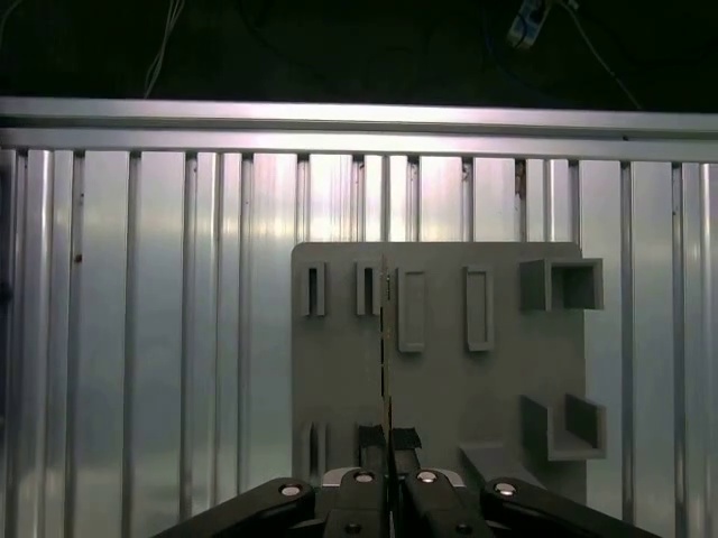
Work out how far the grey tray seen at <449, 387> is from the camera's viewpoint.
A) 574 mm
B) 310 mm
B

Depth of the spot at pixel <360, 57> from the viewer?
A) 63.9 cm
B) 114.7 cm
B

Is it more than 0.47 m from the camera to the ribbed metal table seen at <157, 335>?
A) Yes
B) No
B

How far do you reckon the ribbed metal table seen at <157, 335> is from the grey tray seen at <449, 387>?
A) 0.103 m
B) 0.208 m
B

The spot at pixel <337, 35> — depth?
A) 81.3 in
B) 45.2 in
B

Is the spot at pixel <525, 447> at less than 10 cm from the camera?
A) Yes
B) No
B

